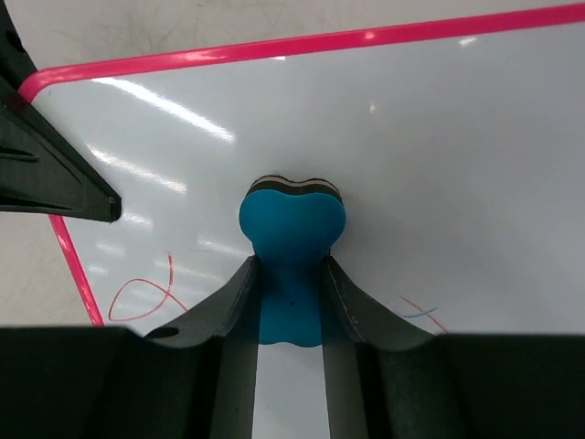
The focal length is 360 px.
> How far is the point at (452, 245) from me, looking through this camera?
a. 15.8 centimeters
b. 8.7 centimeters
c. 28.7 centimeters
a
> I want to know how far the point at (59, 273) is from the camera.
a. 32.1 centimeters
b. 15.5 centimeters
a
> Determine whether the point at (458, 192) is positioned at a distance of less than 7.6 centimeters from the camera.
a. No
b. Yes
a
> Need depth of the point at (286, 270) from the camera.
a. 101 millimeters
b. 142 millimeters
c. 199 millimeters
b
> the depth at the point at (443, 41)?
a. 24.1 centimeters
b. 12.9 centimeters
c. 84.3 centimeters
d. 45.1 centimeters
b
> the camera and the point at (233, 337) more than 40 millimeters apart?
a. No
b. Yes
b
